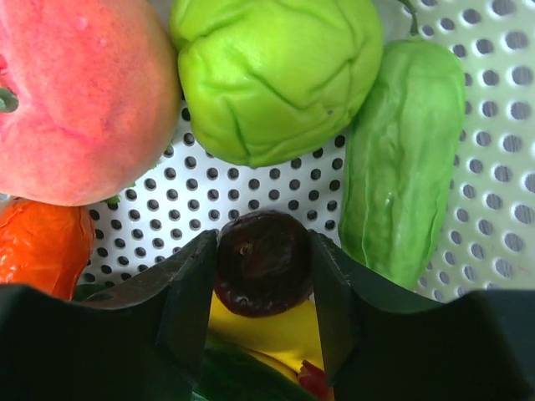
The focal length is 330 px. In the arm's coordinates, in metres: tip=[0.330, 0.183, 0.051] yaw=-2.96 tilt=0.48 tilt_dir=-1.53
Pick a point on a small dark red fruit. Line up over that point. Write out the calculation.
Small dark red fruit: pixel (260, 276)
Where the gripper would land: (262, 239)
Error right in the image ≈ -0.002 m
Error up in the image ≈ -0.011 m
Image right, in the arm's axes = (cos(yaw), sin(yaw)) = (cos(-2.96), sin(-2.96)) = (-0.984, -0.181)
Image up, in the arm's axes = (-sin(yaw), cos(yaw)) = (0.181, -0.984)
Move = error right × image right + error up × image up = -0.002 × (-0.984, -0.181) + (-0.011) × (0.181, -0.984) = (0.000, 0.011) m
Target = tip + move = (0.330, 0.183) + (0.000, 0.011) = (0.330, 0.194) m
Distance to move = √(0.000² + 0.011²) = 0.011 m
Already lined up (within 0.02 m)? 0.011 < 0.02, so yes
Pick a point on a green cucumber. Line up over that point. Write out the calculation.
Green cucumber: pixel (401, 159)
Where the gripper would land: (262, 239)
Error right in the image ≈ 0.050 m
Error up in the image ≈ 0.042 m
Image right, in the arm's axes = (cos(yaw), sin(yaw)) = (cos(-2.96), sin(-2.96)) = (-0.984, -0.181)
Image up, in the arm's axes = (-sin(yaw), cos(yaw)) = (0.181, -0.984)
Move = error right × image right + error up × image up = 0.050 × (-0.984, -0.181) + 0.042 × (0.181, -0.984) = (-0.042, -0.050) m
Target = tip + move = (0.330, 0.183) + (-0.042, -0.050) = (0.288, 0.133) m
Distance to move = √((-0.042)² + (-0.050)²) = 0.065 m
Already lined up (within 0.02 m)? 0.065 ≥ 0.02, so no
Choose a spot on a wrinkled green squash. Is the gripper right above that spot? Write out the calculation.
Wrinkled green squash: pixel (276, 75)
Where the gripper would land: (262, 239)
Error right in the image ≈ 0.001 m
Error up in the image ≈ 0.072 m
Image right, in the arm's axes = (cos(yaw), sin(yaw)) = (cos(-2.96), sin(-2.96)) = (-0.984, -0.181)
Image up, in the arm's axes = (-sin(yaw), cos(yaw)) = (0.181, -0.984)
Move = error right × image right + error up × image up = 0.001 × (-0.984, -0.181) + 0.072 × (0.181, -0.984) = (0.012, -0.071) m
Target = tip + move = (0.330, 0.183) + (0.012, -0.071) = (0.342, 0.112) m
Distance to move = √(0.012² + (-0.071)²) = 0.072 m
Lined up (within 0.02 m)? 0.072 ≥ 0.02, so no
